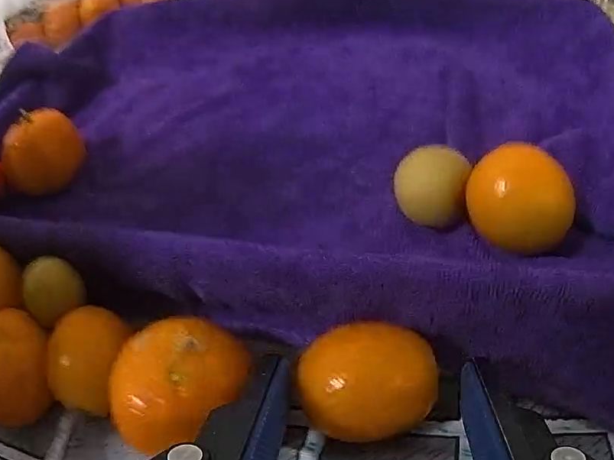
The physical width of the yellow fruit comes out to 24 millimetres.
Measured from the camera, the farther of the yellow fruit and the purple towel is the purple towel.
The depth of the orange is 108 millimetres.
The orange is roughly 35 millimetres across.
